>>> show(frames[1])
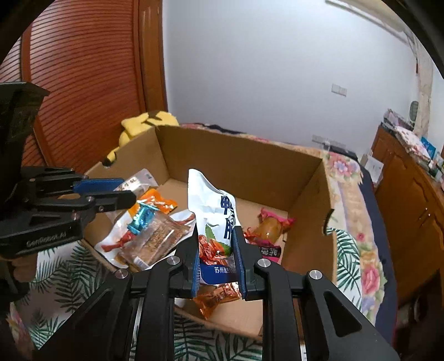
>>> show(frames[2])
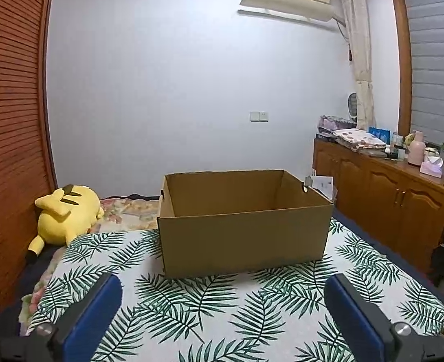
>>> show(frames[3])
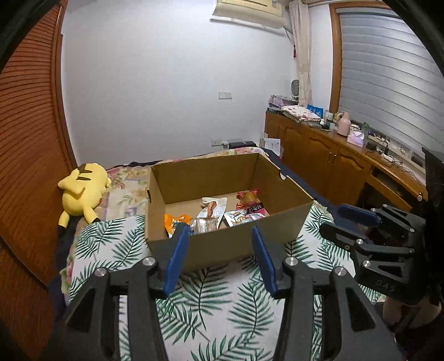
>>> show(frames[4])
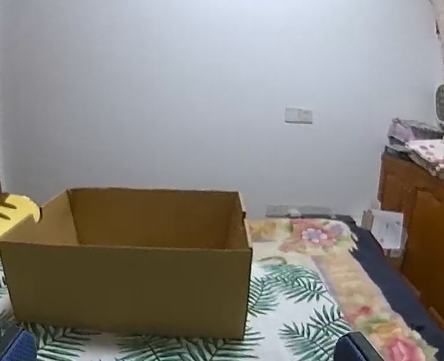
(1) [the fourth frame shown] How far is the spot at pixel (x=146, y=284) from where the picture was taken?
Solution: 38.8 cm.
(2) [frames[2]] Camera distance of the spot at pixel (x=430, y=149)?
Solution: 122.9 cm.
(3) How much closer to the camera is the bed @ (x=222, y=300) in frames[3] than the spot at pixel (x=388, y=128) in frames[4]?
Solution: 196.6 cm.
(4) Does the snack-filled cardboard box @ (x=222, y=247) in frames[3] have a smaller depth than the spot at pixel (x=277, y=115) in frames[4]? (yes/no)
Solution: Yes.
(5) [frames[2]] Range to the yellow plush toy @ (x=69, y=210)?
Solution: 91.3 cm.
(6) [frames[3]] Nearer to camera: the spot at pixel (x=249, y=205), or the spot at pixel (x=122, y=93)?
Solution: The spot at pixel (x=249, y=205).
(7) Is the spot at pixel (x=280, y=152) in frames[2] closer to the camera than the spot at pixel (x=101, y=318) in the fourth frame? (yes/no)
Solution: No.
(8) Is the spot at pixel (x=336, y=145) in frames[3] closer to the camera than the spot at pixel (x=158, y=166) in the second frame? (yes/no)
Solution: Yes.
